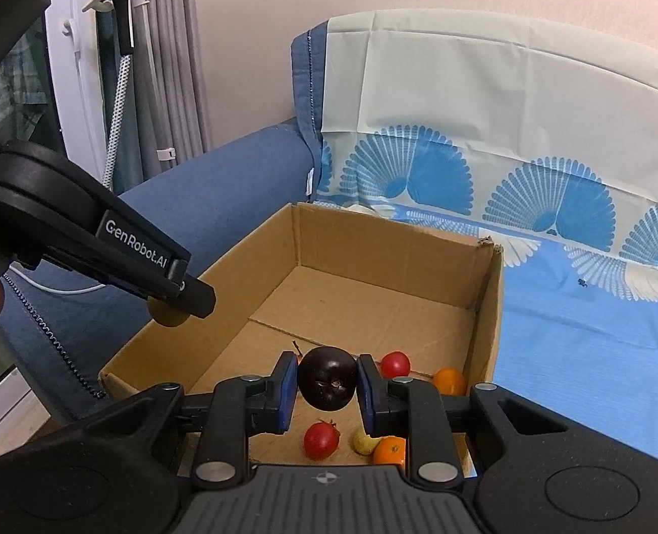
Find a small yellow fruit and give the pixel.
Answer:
(363, 441)

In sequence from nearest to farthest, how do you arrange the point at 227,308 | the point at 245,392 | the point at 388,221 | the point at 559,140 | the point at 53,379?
the point at 245,392
the point at 53,379
the point at 227,308
the point at 388,221
the point at 559,140

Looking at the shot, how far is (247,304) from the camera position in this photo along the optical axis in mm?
456

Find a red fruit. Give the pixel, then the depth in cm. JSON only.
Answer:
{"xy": [320, 439], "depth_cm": 29.9}

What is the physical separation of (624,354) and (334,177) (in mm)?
616

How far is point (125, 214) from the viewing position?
0.354 feet

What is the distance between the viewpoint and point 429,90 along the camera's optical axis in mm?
634

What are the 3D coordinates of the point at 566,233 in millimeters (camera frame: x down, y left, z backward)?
(-67, -454, -619)

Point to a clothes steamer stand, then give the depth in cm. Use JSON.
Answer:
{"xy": [125, 38], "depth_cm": 63.0}

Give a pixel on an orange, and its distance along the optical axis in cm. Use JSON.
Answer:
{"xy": [390, 452], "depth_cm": 27.7}

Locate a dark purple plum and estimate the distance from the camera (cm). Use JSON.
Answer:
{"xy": [328, 384], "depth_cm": 12.5}

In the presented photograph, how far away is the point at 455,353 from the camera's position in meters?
0.408

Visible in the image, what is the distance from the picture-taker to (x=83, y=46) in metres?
0.783

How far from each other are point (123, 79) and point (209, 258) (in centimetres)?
53.4

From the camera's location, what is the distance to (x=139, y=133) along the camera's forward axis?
0.836 m

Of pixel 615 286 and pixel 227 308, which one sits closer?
pixel 227 308

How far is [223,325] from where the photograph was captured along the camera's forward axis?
0.413 m

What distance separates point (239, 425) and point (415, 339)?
38.3 centimetres

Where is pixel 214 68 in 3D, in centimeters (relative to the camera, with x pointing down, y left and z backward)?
(-60.0, 34.4, -99.3)

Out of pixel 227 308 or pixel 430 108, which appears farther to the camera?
pixel 430 108

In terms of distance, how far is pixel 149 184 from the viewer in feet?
1.721

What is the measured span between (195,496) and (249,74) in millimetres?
1103
